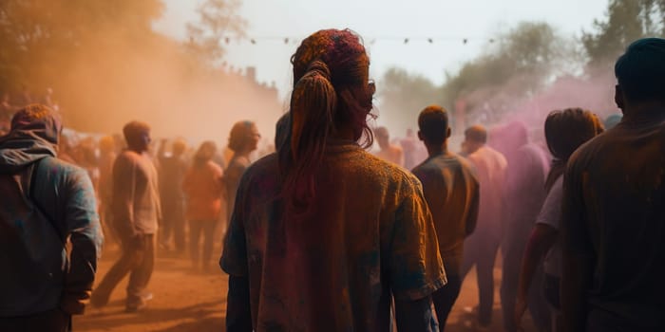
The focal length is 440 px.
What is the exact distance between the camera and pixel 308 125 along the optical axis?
1.41 meters

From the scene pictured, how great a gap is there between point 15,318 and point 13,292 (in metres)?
0.15

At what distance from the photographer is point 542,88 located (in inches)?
1545

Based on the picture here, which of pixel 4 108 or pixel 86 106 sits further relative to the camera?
pixel 86 106

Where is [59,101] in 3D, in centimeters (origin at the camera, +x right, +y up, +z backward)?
(-1372, 322, -2231)

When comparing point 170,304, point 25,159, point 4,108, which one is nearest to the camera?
point 25,159

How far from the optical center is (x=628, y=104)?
1.96 m

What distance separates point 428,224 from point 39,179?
2.41 meters

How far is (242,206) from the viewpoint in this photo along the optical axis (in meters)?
1.61

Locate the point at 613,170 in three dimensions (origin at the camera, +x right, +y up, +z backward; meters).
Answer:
(1.18, -0.02, -1.87)

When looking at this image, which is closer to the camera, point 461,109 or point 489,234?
point 489,234

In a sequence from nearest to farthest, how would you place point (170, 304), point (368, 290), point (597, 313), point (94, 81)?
point (368, 290) < point (597, 313) < point (170, 304) < point (94, 81)

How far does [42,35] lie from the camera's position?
68.2ft

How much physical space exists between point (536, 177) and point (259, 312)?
3.85 meters

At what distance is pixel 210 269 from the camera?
801 centimetres

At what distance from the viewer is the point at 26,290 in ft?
8.66

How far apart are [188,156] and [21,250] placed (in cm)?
777

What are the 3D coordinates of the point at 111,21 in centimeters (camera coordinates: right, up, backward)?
(-1168, 766, -2350)

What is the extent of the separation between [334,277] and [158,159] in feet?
29.8

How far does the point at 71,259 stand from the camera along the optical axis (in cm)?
278

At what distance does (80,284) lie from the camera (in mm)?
2771

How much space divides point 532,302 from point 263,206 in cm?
354

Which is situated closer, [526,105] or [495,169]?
[495,169]
